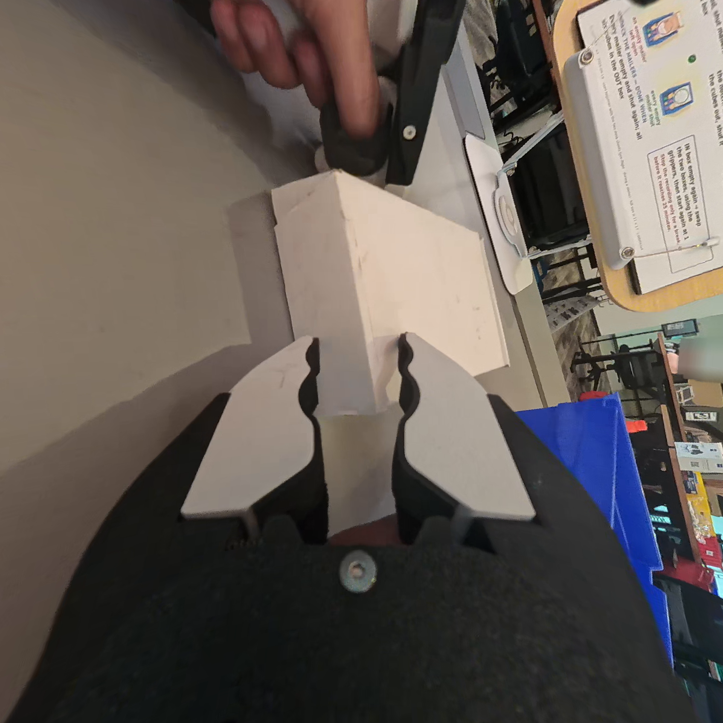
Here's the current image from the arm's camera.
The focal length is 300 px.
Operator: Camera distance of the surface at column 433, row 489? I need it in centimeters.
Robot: 6.6 cm
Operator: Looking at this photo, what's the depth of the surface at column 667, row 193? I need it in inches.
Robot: 12.3 in
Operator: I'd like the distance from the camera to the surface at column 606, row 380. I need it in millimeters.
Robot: 4764 mm
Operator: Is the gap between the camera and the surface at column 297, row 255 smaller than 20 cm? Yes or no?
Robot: yes
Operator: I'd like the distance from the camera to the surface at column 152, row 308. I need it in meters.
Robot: 0.119 m
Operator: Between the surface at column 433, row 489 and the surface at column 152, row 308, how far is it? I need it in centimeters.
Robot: 12.2 cm
